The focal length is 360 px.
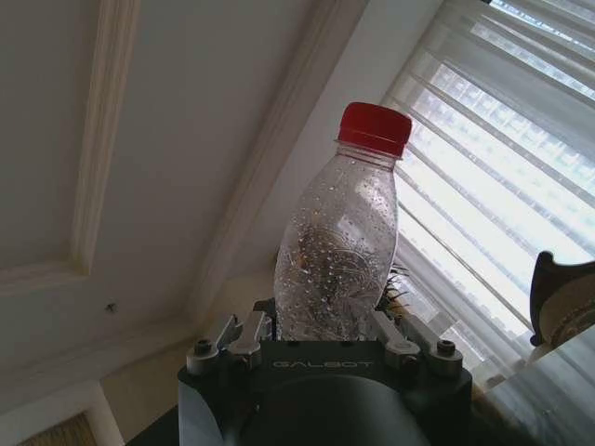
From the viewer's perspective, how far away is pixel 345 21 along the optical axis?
6.049 ft

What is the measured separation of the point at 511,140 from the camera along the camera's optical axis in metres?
2.164

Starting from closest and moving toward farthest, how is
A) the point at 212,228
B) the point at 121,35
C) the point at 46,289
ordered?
1. the point at 121,35
2. the point at 46,289
3. the point at 212,228

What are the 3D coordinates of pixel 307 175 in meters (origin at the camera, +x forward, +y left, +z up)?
(2.572, -0.097, 0.356)

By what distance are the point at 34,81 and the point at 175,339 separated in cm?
238.0

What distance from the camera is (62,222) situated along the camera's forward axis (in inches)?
78.83

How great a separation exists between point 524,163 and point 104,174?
7.649 feet

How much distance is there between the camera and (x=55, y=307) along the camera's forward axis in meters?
2.246

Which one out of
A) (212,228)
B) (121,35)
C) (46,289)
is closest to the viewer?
(121,35)

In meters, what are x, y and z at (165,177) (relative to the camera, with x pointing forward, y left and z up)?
(2.076, 0.734, 0.273)

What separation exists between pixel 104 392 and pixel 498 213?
309.4cm

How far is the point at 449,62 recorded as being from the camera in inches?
92.26

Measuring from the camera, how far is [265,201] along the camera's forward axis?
97.15 inches

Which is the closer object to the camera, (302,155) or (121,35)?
(121,35)

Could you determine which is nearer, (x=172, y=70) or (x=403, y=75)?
(x=172, y=70)

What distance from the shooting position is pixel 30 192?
5.730 feet

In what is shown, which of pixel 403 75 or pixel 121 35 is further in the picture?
pixel 403 75

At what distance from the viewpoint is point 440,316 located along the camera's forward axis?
8.706ft

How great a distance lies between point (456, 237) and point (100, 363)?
2847 mm

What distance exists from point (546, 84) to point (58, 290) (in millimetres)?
3066

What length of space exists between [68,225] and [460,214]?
2.420 meters

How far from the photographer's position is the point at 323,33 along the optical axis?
1.924 meters

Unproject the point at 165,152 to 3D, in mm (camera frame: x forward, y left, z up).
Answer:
(1941, 687, 389)
